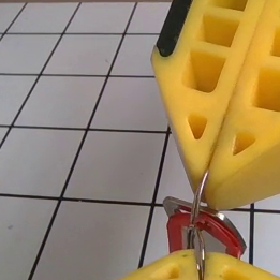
**The surface at (x=133, y=177) to the surface at (x=71, y=273), how far? A rough figure will do. Say it as you would aloud.**
twelve centimetres

**Measure the straight-line distance from the surface at (x=112, y=40) to the surface at (x=197, y=121). A rough figure will do. Say it as you would aloud.**
fifty-six centimetres

**Depth estimate for the surface at (x=112, y=40), please. A rough figure will do. Say it as you would aloud.**
sixty-five centimetres

**The surface at (x=71, y=273) is how far from the camera? A rough figure will do. Say it as you would aloud.**
forty centimetres

**Tell me if the surface at (x=197, y=121) is beyond 5 centimetres from the camera.**
yep

**Taking the surface at (x=20, y=242) as the reference, how far behind it is the surface at (x=161, y=20) in depth? A rough figure will do. Say it as you would aloud.**
twenty-three centimetres

